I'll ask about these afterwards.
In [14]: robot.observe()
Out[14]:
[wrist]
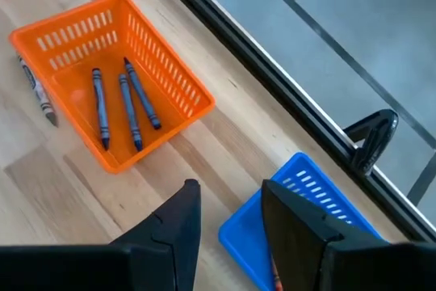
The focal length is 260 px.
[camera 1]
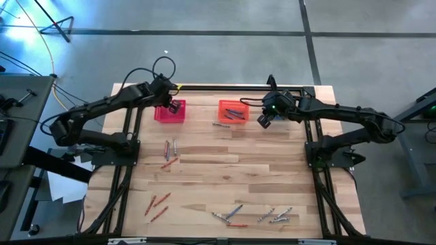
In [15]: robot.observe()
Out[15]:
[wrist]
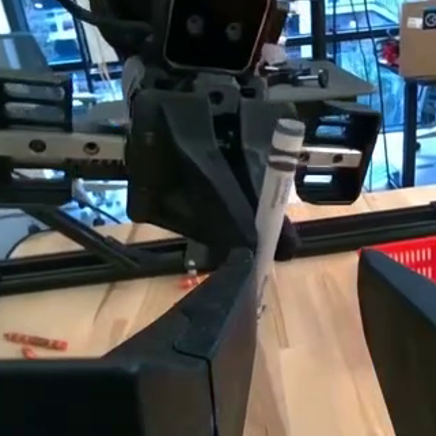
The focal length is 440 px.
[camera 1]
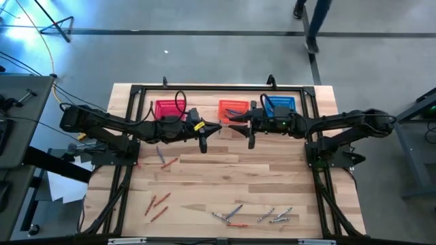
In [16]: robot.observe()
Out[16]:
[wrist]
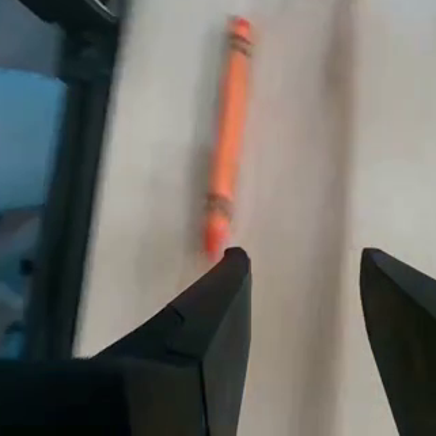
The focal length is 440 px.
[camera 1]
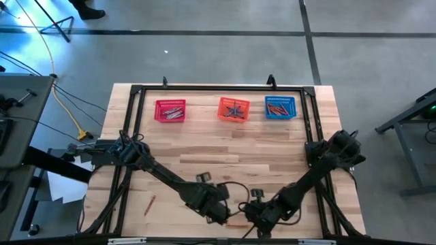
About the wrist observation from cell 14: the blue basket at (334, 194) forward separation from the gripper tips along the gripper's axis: 4.6 in
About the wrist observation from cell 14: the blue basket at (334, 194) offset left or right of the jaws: 4.2 in to the right
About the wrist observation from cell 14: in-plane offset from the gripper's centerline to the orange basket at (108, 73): 4.8 in to the left, then 1.2 in up
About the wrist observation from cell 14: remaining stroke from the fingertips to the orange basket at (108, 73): 7.8 in
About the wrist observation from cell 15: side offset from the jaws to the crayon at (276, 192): 0.4 in to the left
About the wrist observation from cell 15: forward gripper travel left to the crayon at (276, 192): 1.1 in
